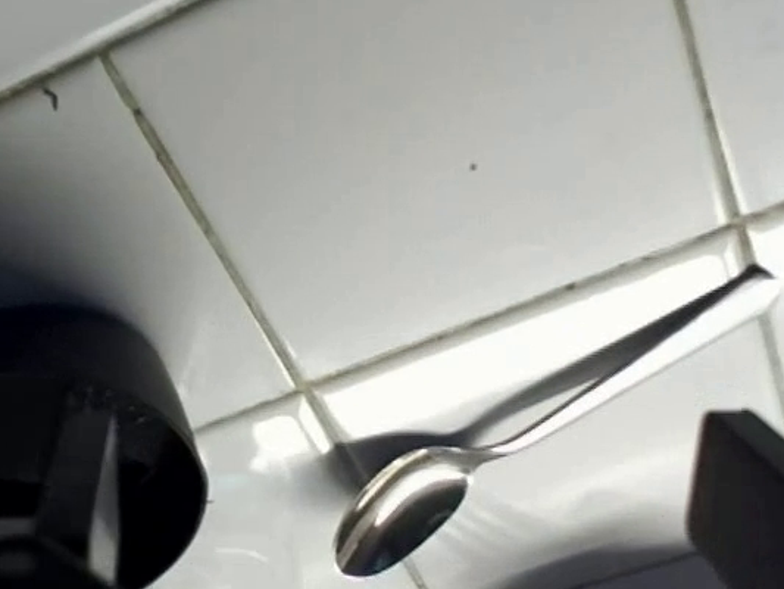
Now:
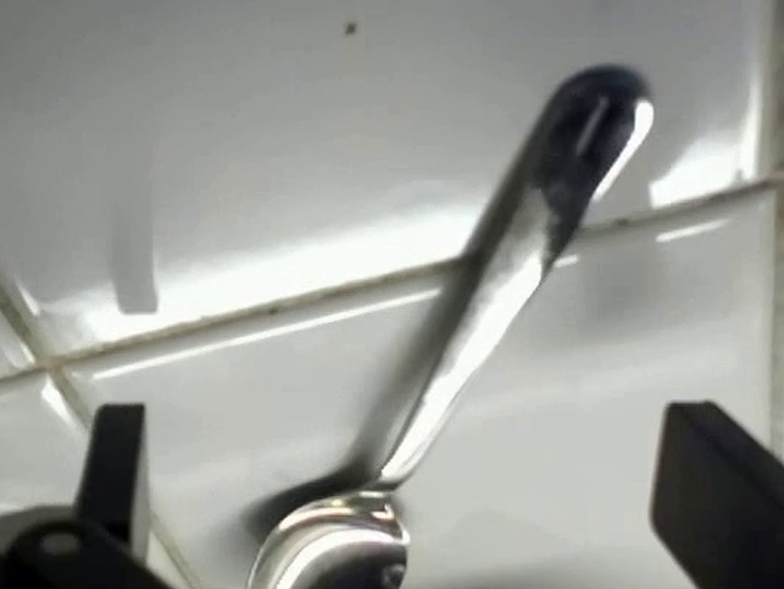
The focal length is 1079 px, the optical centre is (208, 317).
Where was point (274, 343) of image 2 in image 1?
[444, 360]
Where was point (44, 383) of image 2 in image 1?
[301, 400]
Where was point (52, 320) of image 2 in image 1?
[306, 361]
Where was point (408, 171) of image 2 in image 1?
[514, 243]
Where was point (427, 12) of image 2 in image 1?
[513, 155]
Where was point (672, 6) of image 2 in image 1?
[649, 136]
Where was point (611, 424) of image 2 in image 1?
[670, 396]
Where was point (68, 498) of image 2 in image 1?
[314, 487]
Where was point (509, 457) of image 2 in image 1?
[606, 427]
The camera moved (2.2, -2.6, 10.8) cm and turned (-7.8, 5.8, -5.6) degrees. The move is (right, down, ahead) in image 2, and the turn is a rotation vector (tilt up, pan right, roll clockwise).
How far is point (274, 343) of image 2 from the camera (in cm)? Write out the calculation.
Match in image 1: (444, 360)
Lens distortion: small
Corrected for the turn = (444, 360) rotated by (7.8, -5.8, 5.6) degrees = (334, 231)
Disparity in y = 231 - 343 = -112 px
Pixels from centre = 231 - 317 = -86 px
Depth = (focal length * move down - pixels from centre * move ahead) / disparity = (1079 * (-2.6) - (-86) * 10.8) / (-112) = (-2805.4 - (-928.8)) / (-112) = -1876.6 / (-112) = 16.8 cm
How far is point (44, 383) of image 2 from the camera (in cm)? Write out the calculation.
Match in image 1: (301, 400)
Lens distortion: small
Corrected for the turn = (301, 400) rotated by (7.8, -5.8, 5.6) degrees = (190, 256)
Disparity in x = 190 - 44 = 146 px
Pixels from centre = 190 - 208 = -18 px
Depth = (focal length * move right - pixels from centre * move ahead) / disparity = (1079 * 2.2 - (-18) * 10.8) / 146 = (2373.8 - (-194.4)) / 146 = 2568.2 / 146 = 17.6 cm
